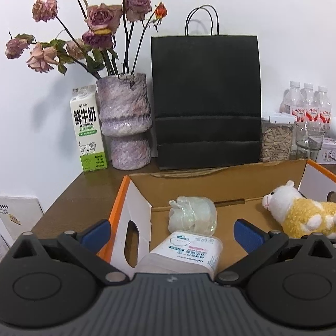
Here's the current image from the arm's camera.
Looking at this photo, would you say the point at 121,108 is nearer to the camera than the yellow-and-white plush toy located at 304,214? no
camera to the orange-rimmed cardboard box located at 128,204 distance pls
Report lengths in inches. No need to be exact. 9in or so.
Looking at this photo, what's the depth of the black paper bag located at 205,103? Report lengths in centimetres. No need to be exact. Maybe 42cm.
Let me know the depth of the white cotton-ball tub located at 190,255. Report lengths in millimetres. I'd estimate 157mm.
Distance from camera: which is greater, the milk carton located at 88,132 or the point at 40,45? That's the milk carton located at 88,132.
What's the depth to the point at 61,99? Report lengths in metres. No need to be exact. Maybe 0.53m.
